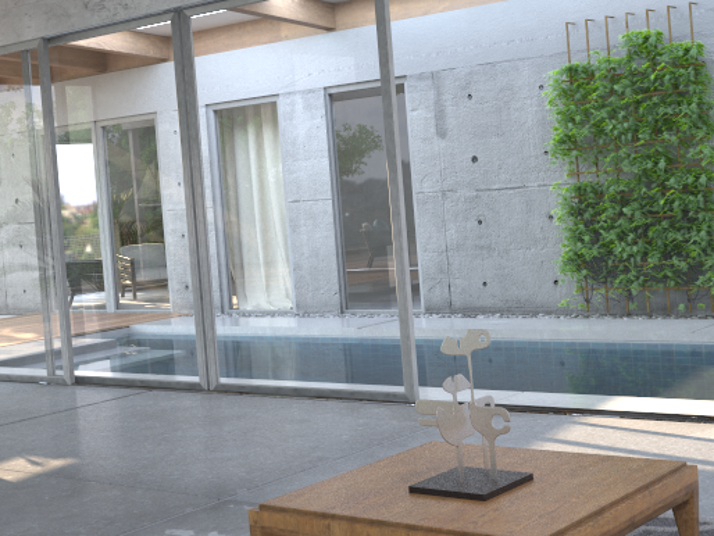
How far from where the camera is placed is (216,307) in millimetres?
8798

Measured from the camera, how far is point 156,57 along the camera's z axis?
8.94 meters

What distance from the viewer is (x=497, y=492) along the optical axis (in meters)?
3.96

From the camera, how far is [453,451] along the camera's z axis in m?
4.64

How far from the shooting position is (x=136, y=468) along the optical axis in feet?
21.2

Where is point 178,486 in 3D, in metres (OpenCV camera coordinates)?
(-0.86, 1.05, 5.99)

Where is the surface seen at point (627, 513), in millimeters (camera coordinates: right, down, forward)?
(826, 748, 3803)

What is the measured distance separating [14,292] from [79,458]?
362 cm

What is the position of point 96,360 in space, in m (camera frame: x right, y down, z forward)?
(-2.03, 0.72, 9.68)

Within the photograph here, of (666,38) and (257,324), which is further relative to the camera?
(666,38)

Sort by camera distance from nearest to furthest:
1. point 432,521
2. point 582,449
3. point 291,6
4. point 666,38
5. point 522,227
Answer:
point 432,521 < point 582,449 < point 291,6 < point 666,38 < point 522,227

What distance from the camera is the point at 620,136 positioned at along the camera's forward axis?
36.4 feet

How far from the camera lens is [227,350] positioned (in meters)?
8.77

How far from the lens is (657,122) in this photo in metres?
10.7

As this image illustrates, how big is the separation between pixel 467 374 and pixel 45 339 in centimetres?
341

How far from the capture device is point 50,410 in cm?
859

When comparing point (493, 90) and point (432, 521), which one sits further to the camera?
point (493, 90)

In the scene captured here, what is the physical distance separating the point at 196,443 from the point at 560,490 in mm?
3434

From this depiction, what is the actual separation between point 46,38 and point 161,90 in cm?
130

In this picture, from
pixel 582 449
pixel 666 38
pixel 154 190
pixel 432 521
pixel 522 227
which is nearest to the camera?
pixel 432 521

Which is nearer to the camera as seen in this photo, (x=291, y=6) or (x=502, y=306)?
(x=291, y=6)

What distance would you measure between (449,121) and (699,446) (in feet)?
22.4

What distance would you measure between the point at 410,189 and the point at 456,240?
803 mm
